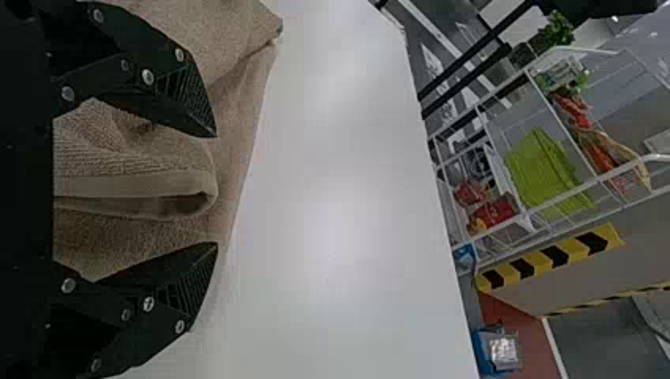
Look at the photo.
Q1. The spot at 443,182 or the spot at 207,269: which one is farther away from the camera?
A1. the spot at 443,182

Q2. The spot at 531,209 or the spot at 547,359: which one is farther away from the camera?
A2. the spot at 547,359

Q3. The spot at 166,65 or the spot at 318,322: which one is farther away from the camera?
A3. the spot at 318,322

Q4. How far from the spot at 515,262 is the spot at 547,359?
A4. 0.85 m

